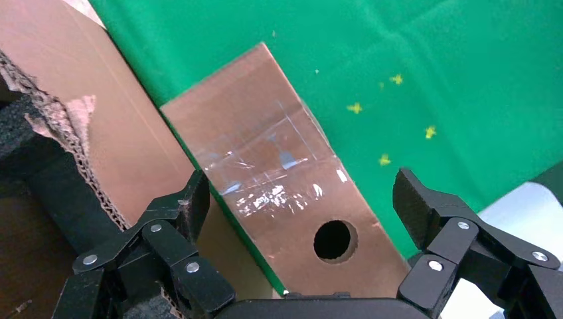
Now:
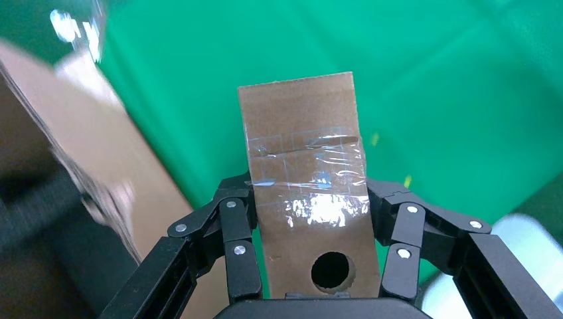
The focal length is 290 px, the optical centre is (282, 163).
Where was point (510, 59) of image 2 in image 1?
out of view
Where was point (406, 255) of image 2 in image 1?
on the gripper
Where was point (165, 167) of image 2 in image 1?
[149, 92]
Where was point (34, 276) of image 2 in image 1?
[5, 209]
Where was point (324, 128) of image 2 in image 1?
moved
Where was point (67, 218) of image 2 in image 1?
[37, 148]
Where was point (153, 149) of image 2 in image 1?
[134, 69]
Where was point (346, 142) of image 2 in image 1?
moved
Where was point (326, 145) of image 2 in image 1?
moved
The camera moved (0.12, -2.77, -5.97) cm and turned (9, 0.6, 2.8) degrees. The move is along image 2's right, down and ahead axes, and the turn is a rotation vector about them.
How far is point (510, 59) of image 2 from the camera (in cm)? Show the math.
In image 1: out of view, so can't triangulate
Depth by eye ≈ 46.6 cm
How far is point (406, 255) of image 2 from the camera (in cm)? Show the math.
In image 1: it moves with the camera, so can't triangulate
Depth by eye ≈ 9.1 cm
